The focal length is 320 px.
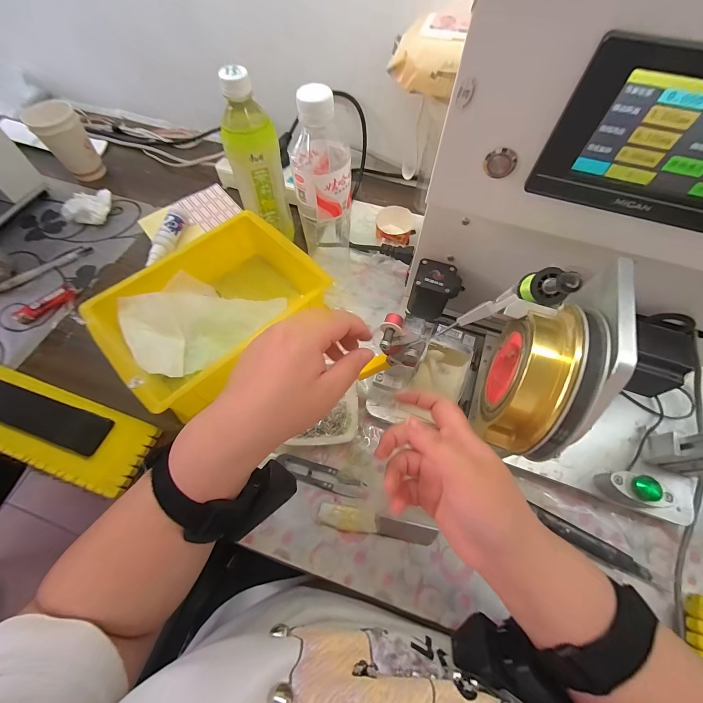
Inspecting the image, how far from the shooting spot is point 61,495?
0.66m

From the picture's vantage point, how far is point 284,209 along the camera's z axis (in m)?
0.45

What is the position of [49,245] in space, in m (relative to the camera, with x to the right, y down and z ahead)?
(-0.487, -0.171, 0.514)

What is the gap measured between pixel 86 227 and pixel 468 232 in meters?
0.61

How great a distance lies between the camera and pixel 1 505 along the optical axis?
580 millimetres

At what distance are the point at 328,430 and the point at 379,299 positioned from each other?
201mm

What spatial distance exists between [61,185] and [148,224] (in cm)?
20.9

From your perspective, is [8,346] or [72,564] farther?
[8,346]

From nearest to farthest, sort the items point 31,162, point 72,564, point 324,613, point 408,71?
point 72,564, point 324,613, point 408,71, point 31,162

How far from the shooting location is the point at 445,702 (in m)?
0.18

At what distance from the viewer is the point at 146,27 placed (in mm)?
572

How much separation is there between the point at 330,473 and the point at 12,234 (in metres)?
0.62

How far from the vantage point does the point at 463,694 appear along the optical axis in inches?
7.35

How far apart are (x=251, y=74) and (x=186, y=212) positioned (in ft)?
0.79

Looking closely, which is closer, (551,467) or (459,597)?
(459,597)

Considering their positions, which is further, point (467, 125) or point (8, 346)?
point (8, 346)

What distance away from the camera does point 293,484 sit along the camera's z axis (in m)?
0.28

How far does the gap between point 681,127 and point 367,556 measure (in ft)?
1.30

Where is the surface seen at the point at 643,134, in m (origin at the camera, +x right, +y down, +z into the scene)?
(0.169, -0.125, 0.184)

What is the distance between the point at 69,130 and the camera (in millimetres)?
518

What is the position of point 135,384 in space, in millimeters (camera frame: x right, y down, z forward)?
(-219, 34, 323)

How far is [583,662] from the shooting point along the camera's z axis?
184 mm

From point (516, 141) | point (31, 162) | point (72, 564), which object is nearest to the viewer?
point (516, 141)
